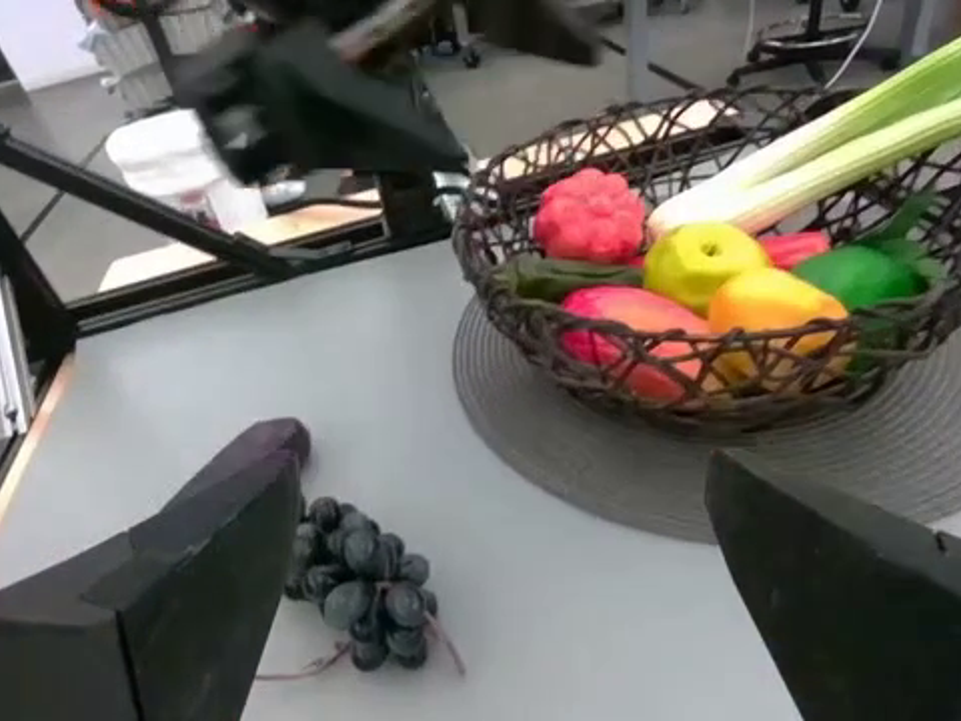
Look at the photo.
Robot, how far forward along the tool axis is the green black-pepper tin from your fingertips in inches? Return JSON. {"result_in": null}
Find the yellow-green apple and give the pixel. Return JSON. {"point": [703, 257]}
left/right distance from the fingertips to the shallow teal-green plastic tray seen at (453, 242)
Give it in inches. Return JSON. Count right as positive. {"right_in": null}
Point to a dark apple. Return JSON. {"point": null}
